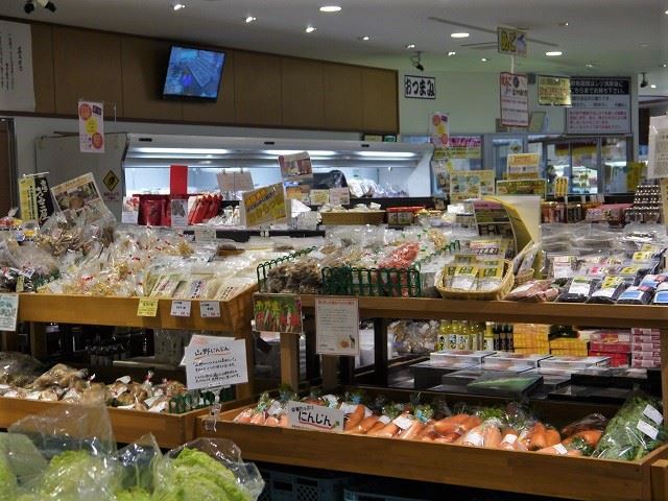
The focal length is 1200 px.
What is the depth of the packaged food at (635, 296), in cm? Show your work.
Endpoints: (618, 297), (652, 298)
Actual size: about 12.3 cm
Size in pixels = sqrt((652 - 618)^2 + (298 - 297)^2) = 34 px
Depth = focal length * actual size / size in pixels = 1200 * 12.3 / 34 = 434.1 cm
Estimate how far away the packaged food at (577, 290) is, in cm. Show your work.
Endpoints: (556, 300), (599, 280)
Actual size: about 17.4 cm
Size in pixels = sqrt((599 - 556)^2 + (300 - 280)^2) = 47 px
Depth = focal length * actual size / size in pixels = 1200 * 17.4 / 47 = 444.3 cm
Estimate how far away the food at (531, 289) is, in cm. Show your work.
Endpoints: (506, 295), (559, 292)
Actual size: about 20.2 cm
Size in pixels = sqrt((559 - 506)^2 + (295 - 292)^2) = 53 px
Depth = focal length * actual size / size in pixels = 1200 * 20.2 / 53 = 457.4 cm
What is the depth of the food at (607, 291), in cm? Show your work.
Endpoints: (587, 302), (625, 280)
Actual size: about 15.9 cm
Size in pixels = sqrt((625 - 587)^2 + (302 - 280)^2) = 44 px
Depth = focal length * actual size / size in pixels = 1200 * 15.9 / 44 = 433.6 cm
